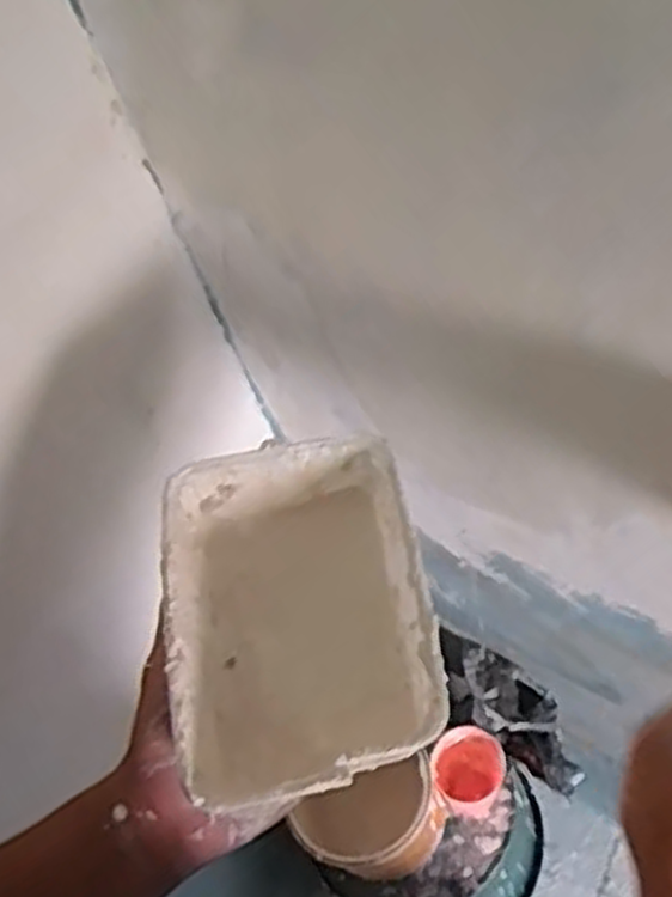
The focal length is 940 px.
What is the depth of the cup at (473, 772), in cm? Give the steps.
Edge pixels: (468, 725), (468, 818)
Real span ≈ 10.5 cm
Apparent span = 818 - 725 = 93 px
Depth = focal length * real span / apparent span = 940 * 10.5 / 93 = 106.1 cm
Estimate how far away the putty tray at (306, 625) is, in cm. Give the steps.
Edge pixels: (301, 441), (301, 797)
Real span ≈ 17.6 cm
Apparent span = 797 - 441 = 356 px
Depth = focal length * real span / apparent span = 940 * 17.6 / 356 = 46.5 cm
